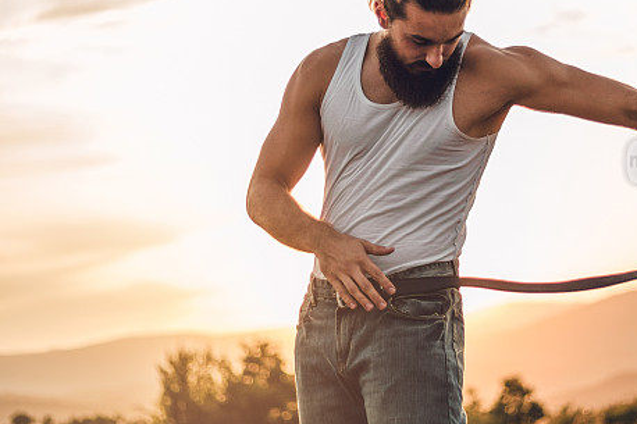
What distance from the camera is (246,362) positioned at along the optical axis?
23729mm

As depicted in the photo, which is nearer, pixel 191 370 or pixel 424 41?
pixel 424 41

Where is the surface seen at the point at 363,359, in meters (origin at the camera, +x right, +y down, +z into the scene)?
(0.15, 0.47, 2.98)

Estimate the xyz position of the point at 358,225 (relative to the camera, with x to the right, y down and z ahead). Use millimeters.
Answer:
(135, 46, 3136)

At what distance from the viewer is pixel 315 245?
306 cm

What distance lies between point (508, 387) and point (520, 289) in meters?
19.4

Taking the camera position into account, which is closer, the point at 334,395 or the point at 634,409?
the point at 334,395

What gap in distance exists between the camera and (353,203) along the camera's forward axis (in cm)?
317

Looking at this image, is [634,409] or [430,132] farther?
[634,409]

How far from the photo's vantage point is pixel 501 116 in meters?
3.13

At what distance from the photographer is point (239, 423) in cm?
2315

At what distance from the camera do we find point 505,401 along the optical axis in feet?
72.1

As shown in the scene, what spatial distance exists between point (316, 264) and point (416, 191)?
0.44 meters

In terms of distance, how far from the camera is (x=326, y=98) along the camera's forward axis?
3.21m

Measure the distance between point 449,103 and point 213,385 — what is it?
2135cm

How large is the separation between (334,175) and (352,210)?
0.54ft

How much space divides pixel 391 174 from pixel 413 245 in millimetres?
248

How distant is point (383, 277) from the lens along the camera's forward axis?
113 inches

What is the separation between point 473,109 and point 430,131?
160 mm

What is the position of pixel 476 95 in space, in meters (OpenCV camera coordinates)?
(0.52, -0.39, 3.03)

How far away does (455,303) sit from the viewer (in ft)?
10.1
